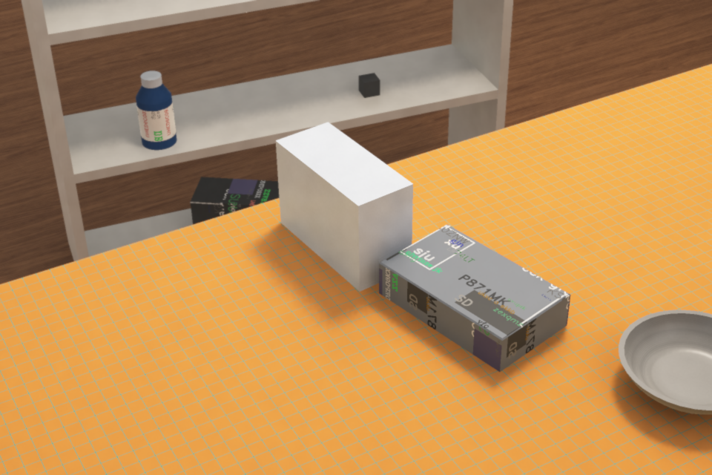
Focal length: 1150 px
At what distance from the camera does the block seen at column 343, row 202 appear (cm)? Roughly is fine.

66 cm from the camera.

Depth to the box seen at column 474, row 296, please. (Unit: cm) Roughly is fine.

The depth is 64 cm.

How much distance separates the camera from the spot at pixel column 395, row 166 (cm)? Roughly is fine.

79 cm, roughly.

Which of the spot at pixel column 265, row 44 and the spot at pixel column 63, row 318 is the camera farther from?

It's the spot at pixel column 265, row 44.

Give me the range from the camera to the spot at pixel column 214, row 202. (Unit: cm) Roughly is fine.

The depth is 190 cm.

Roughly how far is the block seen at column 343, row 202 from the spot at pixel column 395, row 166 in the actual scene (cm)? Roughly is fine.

Roughly 14 cm in a straight line.

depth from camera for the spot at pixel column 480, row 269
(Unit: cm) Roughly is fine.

The spot at pixel column 480, row 269 sits about 66 cm away.

